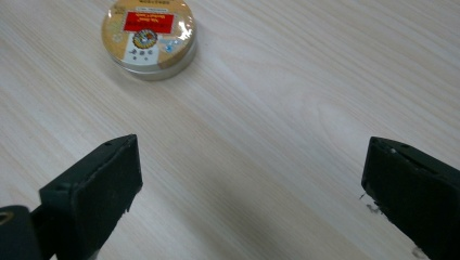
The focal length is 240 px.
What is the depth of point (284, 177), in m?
0.17
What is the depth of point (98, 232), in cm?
6.6
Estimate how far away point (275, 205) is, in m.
0.16
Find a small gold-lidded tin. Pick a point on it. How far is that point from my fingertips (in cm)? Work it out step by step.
Where the fingertips would meet: pixel (248, 143), depth ~ 11.2 cm
Small gold-lidded tin: pixel (149, 27), depth ~ 17.7 cm
Ahead = object depth - fingertip depth = 17.7 - 11.2 = 6.5 cm
Right of the fingertips ~ -6.9 cm
Down from the fingertips ~ -8.4 cm
Straight-line distance = sqrt(ahead**2 + right**2 + down**2) = sqrt(6.5**2 + (-6.9)**2 + (-8.4)**2) = 12.7 cm
